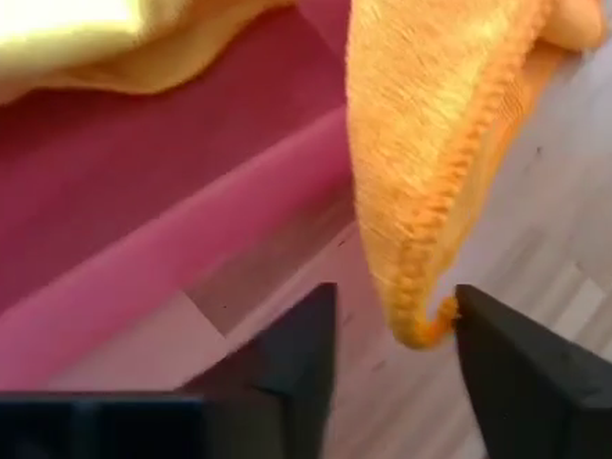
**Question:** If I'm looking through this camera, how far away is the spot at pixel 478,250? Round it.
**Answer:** The camera is 16 cm from the spot at pixel 478,250.

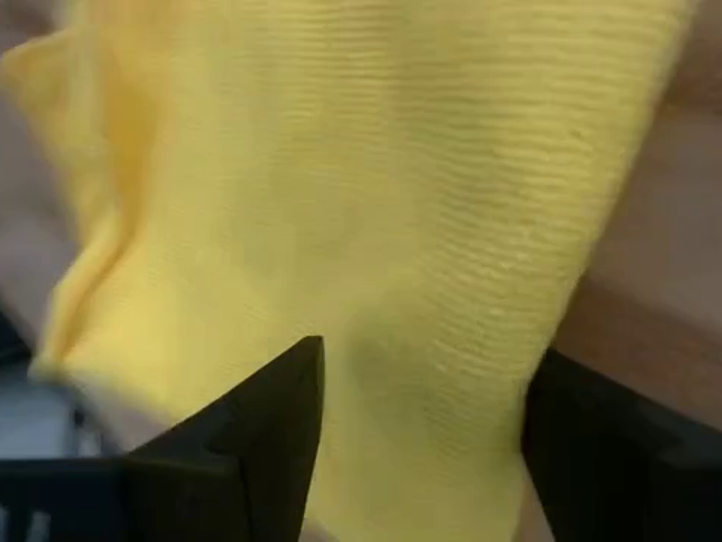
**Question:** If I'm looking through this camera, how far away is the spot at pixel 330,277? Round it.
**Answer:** The camera is 14 cm from the spot at pixel 330,277.

